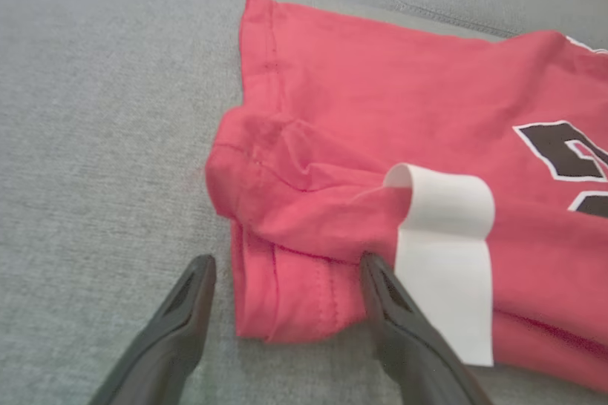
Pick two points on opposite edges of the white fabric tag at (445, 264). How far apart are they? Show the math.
True span ~ 2.7 cm
Opposite edges: (395, 264), (490, 265)
Span in pixels = sqrt((490 - 395)**2 + (265 - 264)**2) = 95 px
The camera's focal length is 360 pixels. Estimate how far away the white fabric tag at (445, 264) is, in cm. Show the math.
Depth = focal length * true span / span in pixels = 360 * 2.7 / 95 = 10.2 cm
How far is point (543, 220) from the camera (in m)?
0.115
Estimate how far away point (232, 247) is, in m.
0.114
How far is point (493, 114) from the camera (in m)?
0.177
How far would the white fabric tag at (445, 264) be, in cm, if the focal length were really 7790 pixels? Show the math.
Depth = focal length * true span / span in pixels = 7790 * 2.7 / 95 = 221.4 cm
